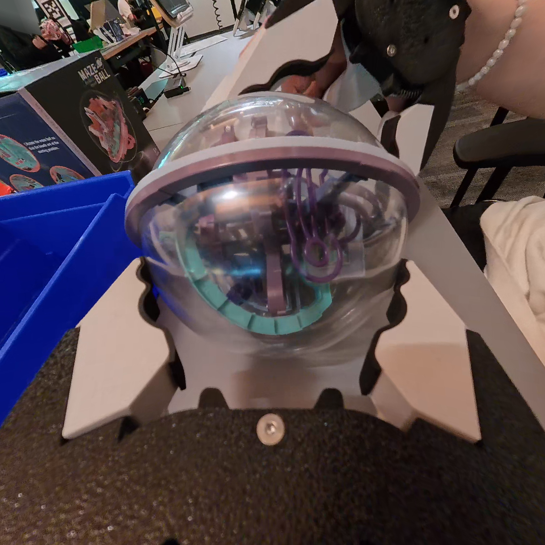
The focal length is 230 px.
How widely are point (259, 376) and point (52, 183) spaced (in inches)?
17.06

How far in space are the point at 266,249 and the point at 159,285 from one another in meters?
0.060

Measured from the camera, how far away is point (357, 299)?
10.8 cm

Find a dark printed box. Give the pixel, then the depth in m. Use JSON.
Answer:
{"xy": [85, 112], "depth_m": 0.325}

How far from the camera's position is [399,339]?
76mm

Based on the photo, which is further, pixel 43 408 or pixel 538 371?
pixel 538 371

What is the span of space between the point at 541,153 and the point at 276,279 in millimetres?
437

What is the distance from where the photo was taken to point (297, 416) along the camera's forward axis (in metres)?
0.052

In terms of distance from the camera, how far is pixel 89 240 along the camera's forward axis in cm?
17.0

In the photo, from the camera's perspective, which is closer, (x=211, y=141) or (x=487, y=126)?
(x=211, y=141)

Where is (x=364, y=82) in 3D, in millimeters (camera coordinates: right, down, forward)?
(68, -140, 169)

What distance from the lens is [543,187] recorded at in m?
1.136

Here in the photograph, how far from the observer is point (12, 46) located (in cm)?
231.2

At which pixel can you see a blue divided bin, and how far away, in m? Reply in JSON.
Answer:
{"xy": [58, 236], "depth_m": 0.282}

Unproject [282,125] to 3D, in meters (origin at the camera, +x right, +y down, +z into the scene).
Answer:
(0.004, -0.061, 0.095)

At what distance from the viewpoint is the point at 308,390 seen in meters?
0.170

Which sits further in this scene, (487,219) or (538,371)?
(487,219)

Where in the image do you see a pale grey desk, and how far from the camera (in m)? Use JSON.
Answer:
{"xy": [188, 97], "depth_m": 0.701}

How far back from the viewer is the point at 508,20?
0.187 meters

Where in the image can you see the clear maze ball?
[271,224]

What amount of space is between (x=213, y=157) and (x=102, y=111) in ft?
1.383
